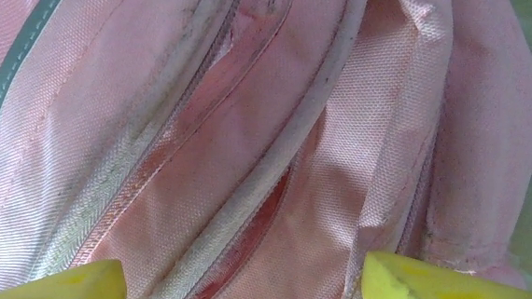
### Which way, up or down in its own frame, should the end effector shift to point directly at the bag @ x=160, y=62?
The gripper should go up.

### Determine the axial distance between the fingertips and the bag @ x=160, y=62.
Estimated 2.1cm.

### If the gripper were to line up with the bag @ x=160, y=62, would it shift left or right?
I'd say left.

